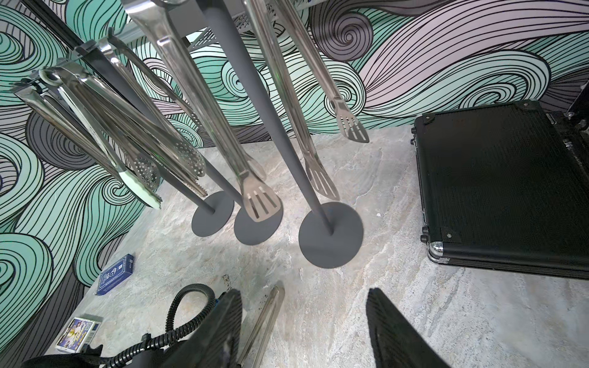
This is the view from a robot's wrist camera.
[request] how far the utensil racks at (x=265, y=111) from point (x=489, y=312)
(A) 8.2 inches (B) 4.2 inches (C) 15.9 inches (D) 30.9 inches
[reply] (C)
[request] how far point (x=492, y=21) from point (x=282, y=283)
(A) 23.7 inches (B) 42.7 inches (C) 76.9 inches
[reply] (A)
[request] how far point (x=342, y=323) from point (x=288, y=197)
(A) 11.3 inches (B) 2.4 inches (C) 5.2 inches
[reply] (A)
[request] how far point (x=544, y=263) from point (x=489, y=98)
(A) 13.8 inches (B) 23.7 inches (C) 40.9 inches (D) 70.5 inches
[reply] (A)
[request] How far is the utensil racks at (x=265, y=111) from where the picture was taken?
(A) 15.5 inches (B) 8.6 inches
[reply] (B)
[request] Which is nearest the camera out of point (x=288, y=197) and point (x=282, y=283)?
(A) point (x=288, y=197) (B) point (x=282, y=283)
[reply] (B)
